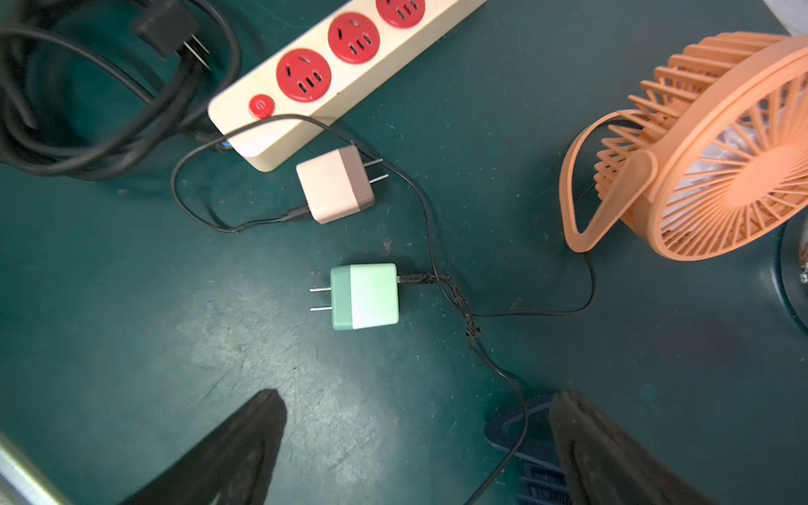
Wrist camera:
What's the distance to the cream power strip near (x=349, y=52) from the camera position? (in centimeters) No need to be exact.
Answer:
~21 centimeters
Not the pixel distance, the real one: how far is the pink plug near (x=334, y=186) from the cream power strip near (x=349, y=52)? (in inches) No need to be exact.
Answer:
~4 inches
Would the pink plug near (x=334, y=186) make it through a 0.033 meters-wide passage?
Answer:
Nope
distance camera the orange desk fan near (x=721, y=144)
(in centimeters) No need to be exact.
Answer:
~15 centimeters
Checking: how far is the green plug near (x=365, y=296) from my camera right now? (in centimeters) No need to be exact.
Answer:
~20 centimeters
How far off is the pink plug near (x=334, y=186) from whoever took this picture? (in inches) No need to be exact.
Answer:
~8 inches
